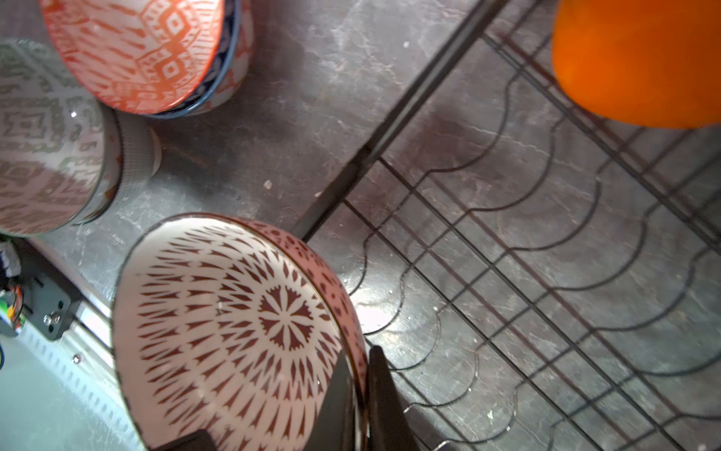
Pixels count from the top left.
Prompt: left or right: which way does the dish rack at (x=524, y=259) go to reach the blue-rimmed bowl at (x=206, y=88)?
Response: left

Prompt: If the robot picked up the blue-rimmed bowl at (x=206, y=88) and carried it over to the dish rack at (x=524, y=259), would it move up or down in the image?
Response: down

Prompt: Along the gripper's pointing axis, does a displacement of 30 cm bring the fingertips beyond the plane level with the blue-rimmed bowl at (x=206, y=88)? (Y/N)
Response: Y

